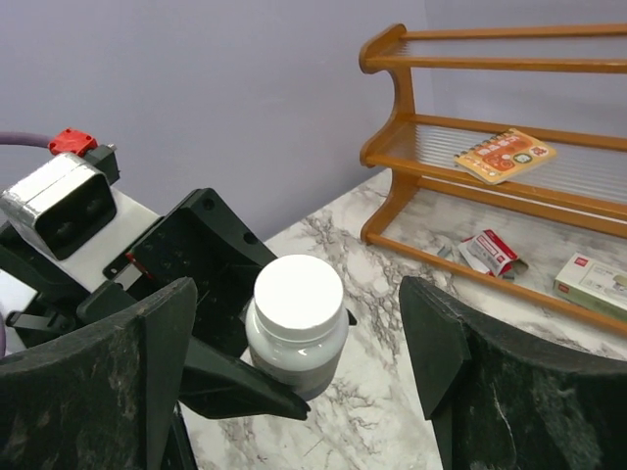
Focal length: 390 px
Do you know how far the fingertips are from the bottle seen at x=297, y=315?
1.8 cm
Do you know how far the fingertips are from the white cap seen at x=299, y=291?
1.8 cm
